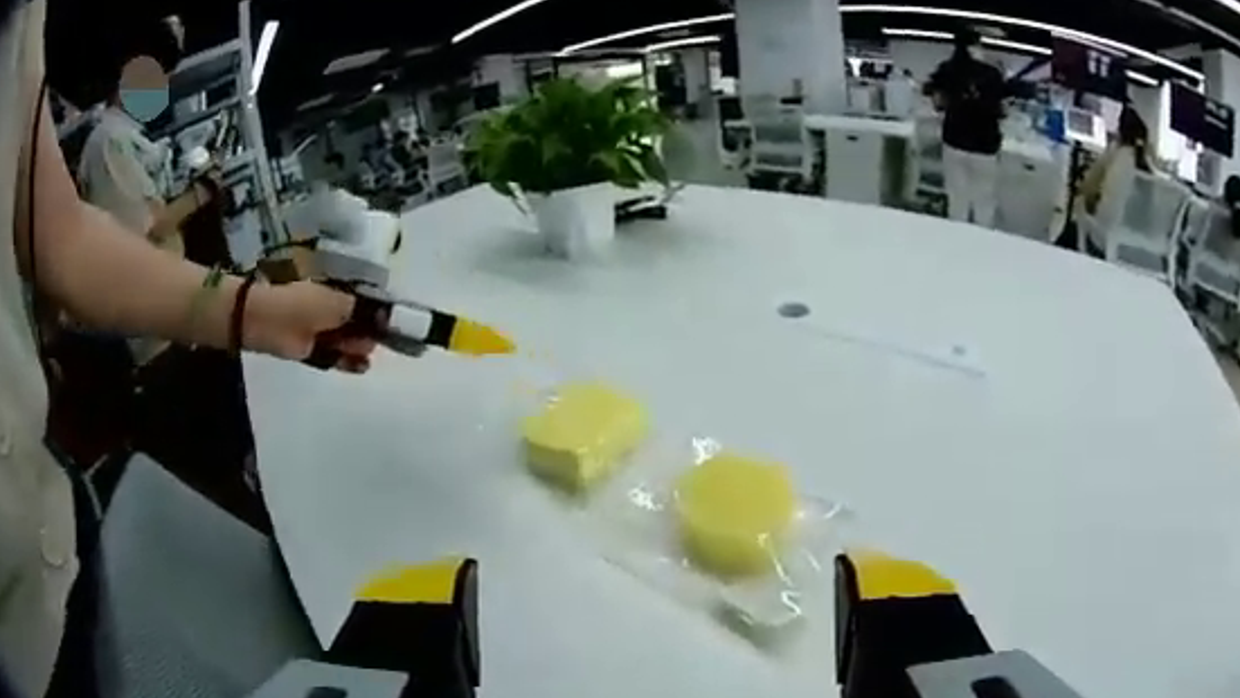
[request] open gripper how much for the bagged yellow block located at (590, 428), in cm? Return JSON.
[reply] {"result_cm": 10.2}
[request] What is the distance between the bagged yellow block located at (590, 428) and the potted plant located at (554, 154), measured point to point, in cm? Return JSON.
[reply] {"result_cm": 47.8}
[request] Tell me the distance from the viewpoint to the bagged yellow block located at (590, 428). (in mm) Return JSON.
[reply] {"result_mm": 373}
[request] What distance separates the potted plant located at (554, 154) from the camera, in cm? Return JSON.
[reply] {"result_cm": 66.6}
